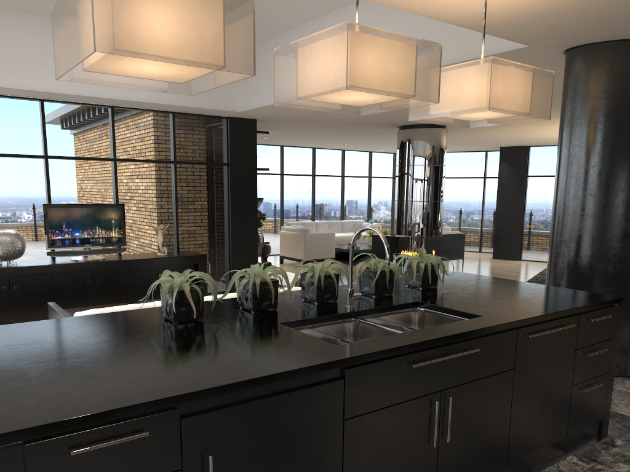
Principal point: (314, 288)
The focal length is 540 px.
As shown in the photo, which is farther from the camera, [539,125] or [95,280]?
[539,125]

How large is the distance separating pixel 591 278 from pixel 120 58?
3757 mm

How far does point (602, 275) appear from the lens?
13.7ft

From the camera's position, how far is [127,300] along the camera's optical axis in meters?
7.16

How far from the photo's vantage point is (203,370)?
176 cm

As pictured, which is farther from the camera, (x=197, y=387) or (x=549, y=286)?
(x=549, y=286)

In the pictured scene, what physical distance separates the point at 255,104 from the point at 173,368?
6243mm

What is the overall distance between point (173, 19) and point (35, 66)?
217 inches

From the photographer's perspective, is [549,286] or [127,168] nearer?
[549,286]

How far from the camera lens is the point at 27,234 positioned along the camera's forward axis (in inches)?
275

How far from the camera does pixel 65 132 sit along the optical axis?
706 cm

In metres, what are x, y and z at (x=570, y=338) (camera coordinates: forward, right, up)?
(2.80, 1.32, -0.26)

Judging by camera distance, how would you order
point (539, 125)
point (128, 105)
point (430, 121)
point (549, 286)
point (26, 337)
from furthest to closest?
point (539, 125) → point (128, 105) → point (549, 286) → point (430, 121) → point (26, 337)

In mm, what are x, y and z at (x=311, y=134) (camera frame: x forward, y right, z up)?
(10719, -67, 3037)

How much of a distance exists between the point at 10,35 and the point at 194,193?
3020mm

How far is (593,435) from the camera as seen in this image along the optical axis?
10.4 feet

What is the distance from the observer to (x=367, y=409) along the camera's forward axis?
6.59 feet

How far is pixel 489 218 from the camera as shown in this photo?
14775 mm

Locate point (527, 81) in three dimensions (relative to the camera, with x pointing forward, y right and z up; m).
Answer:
(2.81, 1.10, 1.07)

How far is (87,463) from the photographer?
4.67ft

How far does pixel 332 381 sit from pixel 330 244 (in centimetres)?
996

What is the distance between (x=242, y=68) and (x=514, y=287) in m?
2.24

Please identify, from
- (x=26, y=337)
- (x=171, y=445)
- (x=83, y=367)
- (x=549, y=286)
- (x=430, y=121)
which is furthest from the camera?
(x=549, y=286)
